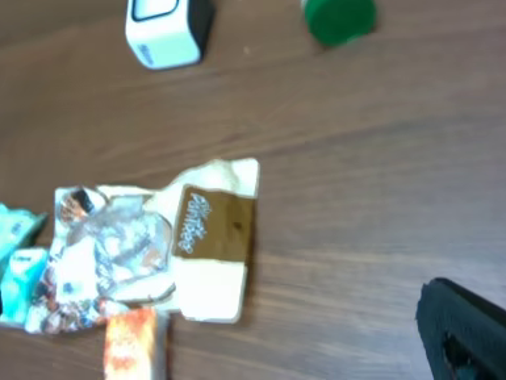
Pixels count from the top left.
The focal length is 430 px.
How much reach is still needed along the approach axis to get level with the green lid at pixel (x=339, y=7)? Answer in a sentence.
Projected onto the approach axis, the distance from the fingertips to the green lid at pixel (x=339, y=7) comes to 0.349 m.

